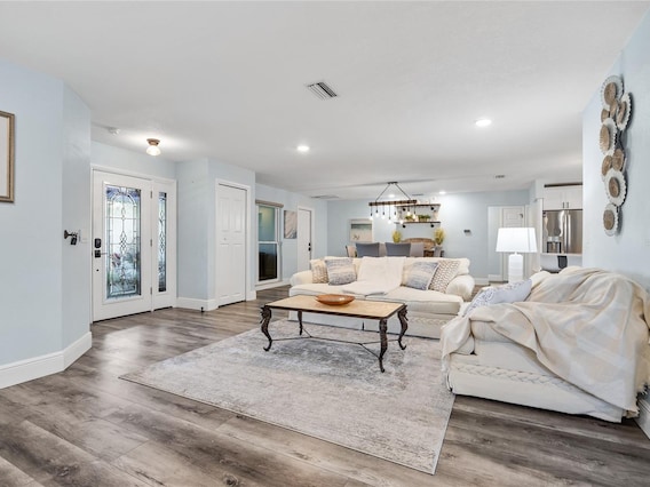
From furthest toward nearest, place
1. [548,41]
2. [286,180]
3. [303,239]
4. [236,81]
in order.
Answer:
[303,239] > [286,180] > [236,81] > [548,41]

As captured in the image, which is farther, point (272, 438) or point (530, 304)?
point (530, 304)

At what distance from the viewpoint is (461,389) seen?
2463 millimetres

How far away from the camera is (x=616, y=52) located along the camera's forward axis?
2.39m

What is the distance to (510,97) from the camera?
10.3 ft

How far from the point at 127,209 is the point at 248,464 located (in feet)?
14.3

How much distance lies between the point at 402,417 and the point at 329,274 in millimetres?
2993

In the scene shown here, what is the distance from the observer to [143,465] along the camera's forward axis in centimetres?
168

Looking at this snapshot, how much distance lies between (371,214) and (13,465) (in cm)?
903

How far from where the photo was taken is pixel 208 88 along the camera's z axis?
295 cm

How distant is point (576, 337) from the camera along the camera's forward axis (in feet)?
7.02

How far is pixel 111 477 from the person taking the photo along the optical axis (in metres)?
1.60

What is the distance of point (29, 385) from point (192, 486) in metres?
1.93

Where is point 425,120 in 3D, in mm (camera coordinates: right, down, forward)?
(1063, -1311, 3731)

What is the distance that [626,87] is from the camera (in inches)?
91.3

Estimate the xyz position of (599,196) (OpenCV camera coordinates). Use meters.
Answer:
(2.26, -0.39, 2.91)

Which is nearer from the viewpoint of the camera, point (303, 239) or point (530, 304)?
point (530, 304)

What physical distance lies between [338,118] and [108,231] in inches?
136

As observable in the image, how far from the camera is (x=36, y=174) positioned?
2.74 meters

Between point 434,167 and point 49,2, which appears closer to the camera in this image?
point 49,2

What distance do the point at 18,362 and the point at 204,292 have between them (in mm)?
2802

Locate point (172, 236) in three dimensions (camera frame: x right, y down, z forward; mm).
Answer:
(-2449, -121, 5557)

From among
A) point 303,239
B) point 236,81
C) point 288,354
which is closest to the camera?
point 236,81
